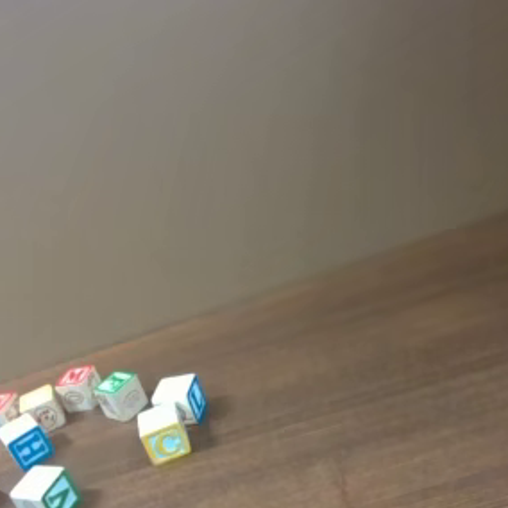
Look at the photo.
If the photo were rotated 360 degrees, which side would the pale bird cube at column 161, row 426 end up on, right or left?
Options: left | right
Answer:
left
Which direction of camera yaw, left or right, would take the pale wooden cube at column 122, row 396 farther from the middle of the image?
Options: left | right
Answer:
right
